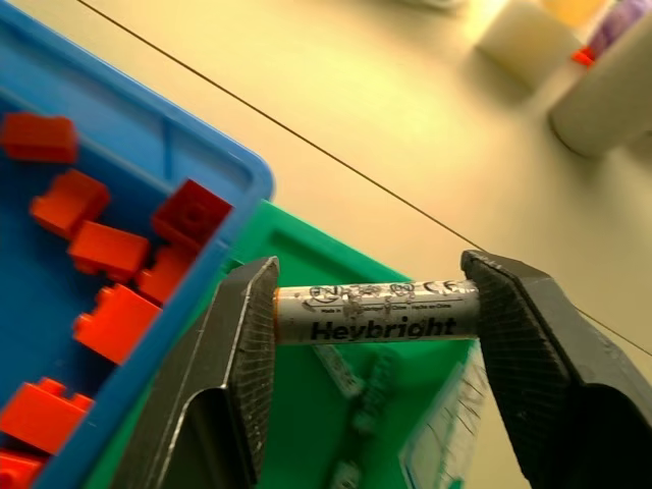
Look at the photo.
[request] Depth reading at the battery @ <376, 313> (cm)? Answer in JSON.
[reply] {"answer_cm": 9}
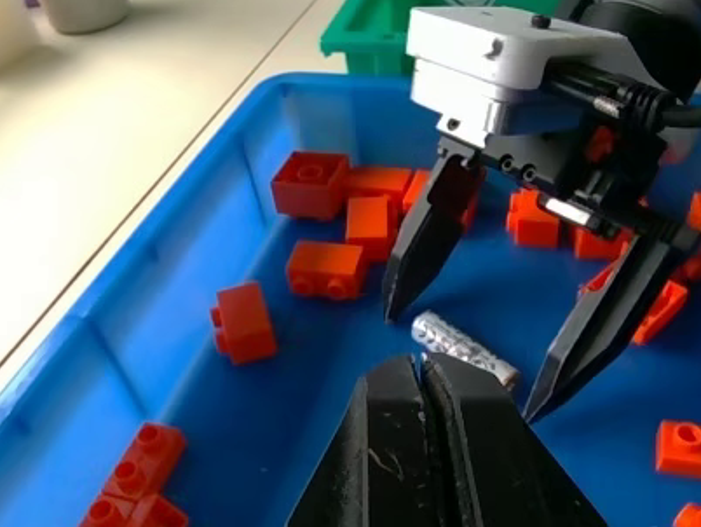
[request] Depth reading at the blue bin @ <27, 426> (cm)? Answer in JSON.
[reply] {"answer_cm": 19}
